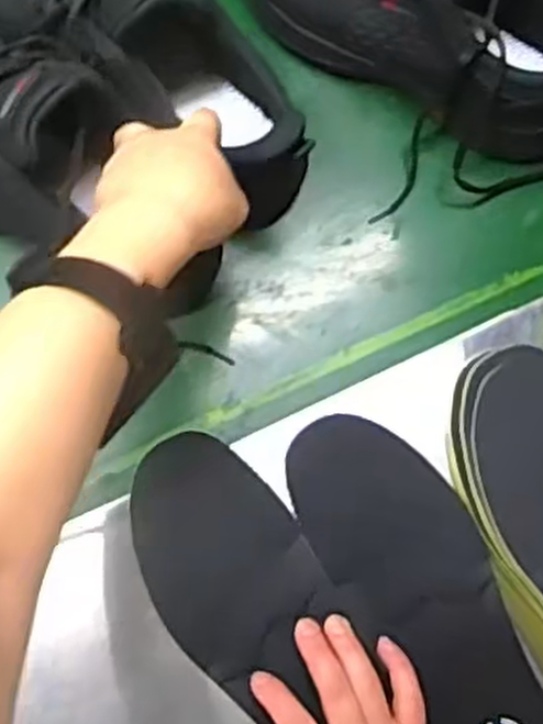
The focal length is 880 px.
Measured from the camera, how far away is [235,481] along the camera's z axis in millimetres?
534

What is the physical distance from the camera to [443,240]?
1.970 ft

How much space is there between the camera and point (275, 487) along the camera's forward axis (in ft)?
1.771

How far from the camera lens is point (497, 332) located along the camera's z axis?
572mm

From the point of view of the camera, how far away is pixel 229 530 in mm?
527

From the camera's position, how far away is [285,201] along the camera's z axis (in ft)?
1.961

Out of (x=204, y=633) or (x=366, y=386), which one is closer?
(x=204, y=633)

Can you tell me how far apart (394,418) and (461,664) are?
0.154 metres

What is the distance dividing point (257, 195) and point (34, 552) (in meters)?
0.334

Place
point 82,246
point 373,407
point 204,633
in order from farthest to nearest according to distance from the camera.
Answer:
point 373,407
point 204,633
point 82,246

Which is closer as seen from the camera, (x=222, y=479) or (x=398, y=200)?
(x=222, y=479)

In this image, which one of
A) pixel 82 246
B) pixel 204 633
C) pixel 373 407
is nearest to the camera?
pixel 82 246

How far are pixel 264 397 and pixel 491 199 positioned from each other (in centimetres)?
21.3

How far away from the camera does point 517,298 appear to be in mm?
584

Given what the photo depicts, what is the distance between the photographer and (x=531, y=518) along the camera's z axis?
1.685ft

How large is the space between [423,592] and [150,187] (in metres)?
0.291

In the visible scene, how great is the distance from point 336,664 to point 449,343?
0.216 meters

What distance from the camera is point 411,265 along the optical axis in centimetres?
59.5

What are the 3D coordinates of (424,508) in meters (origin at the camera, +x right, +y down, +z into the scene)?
(0.095, 0.090, 0.538)

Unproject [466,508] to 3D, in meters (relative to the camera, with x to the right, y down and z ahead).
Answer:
(0.120, 0.090, 0.535)

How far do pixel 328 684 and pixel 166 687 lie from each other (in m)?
0.196

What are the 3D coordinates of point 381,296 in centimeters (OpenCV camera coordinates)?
(7.4, -4.4, 58.7)

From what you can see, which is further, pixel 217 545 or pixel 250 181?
pixel 250 181
